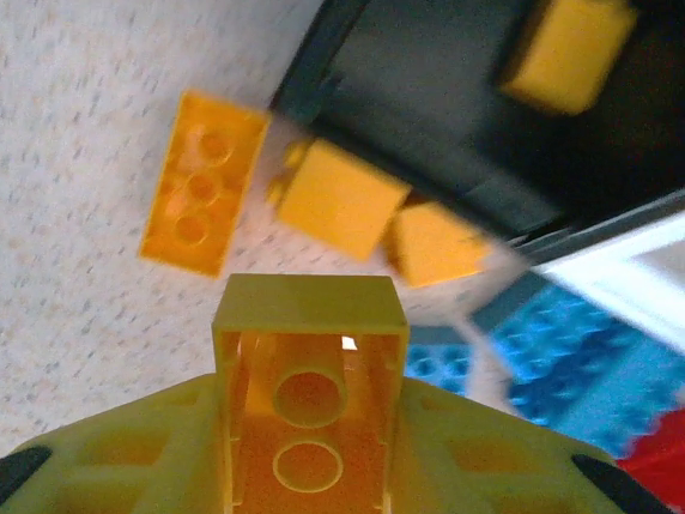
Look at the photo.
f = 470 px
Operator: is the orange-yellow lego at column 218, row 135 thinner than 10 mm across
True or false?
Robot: False.
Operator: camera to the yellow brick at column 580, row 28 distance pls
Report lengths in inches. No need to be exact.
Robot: It's 7 in away.
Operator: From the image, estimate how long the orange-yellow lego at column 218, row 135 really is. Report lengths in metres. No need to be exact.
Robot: Looks like 0.06 m.
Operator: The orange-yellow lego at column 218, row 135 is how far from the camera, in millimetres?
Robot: Somewhere near 166 mm.
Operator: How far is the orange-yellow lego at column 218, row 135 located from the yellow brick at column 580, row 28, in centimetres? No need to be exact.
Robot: roughly 14 cm
